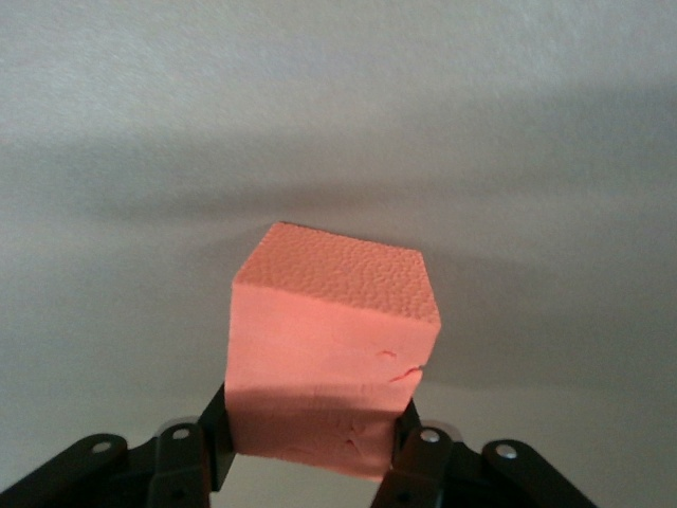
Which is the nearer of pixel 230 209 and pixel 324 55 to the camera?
pixel 324 55

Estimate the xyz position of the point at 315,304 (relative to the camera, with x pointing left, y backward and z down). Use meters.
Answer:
(0.007, -0.112, 0.012)

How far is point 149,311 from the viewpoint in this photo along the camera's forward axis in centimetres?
18.2

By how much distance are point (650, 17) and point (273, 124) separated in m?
0.125

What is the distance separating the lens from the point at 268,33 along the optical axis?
0.138 meters

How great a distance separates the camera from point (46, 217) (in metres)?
0.170

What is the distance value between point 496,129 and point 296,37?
7.5 centimetres

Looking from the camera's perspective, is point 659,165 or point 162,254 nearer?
point 659,165

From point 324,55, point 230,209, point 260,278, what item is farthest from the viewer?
point 230,209

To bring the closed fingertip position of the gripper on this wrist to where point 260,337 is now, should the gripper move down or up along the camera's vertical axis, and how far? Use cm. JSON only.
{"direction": "up", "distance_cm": 4.0}

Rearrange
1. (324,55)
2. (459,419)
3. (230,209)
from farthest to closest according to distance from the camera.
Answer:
(459,419)
(230,209)
(324,55)

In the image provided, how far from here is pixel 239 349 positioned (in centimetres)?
12.0

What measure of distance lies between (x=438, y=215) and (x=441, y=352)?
0.201 feet

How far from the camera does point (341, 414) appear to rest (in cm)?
12.8

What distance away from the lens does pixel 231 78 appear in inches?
5.67

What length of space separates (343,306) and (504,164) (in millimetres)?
82

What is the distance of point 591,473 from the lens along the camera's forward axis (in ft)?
0.633

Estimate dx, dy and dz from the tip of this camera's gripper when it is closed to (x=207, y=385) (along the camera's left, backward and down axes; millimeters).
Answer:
(53, -30, -2)

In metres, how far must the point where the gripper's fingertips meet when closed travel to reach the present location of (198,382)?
0.065

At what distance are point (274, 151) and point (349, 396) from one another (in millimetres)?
90

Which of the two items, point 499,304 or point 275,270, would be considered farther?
point 499,304

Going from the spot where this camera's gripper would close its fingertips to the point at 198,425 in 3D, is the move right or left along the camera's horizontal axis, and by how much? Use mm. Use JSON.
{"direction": "left", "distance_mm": 32}

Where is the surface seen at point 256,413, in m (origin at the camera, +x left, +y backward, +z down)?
(0.027, -0.131, 0.049)

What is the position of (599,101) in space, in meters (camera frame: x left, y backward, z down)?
(-0.086, -0.136, -0.053)

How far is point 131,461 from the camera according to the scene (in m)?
0.109

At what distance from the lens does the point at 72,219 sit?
6.67 inches

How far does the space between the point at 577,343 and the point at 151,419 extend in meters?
0.203
